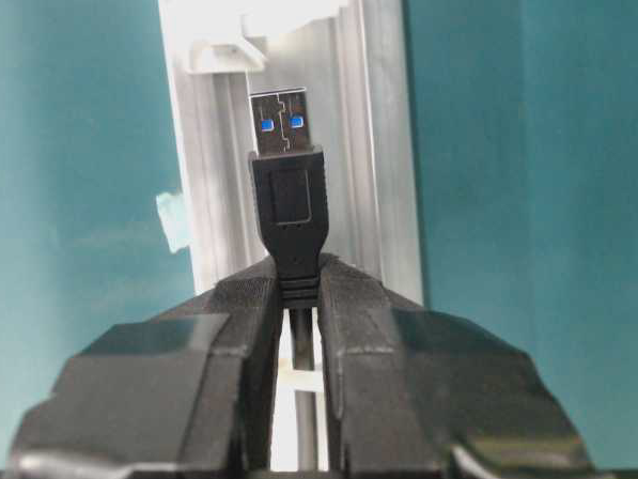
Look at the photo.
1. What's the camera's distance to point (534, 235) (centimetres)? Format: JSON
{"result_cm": 21.5}
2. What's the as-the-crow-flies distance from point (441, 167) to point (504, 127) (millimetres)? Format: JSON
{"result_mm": 22}
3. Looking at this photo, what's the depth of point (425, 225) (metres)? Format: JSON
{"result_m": 0.210}
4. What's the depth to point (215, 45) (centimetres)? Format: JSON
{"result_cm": 16.5}
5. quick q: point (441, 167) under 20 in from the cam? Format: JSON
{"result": true}
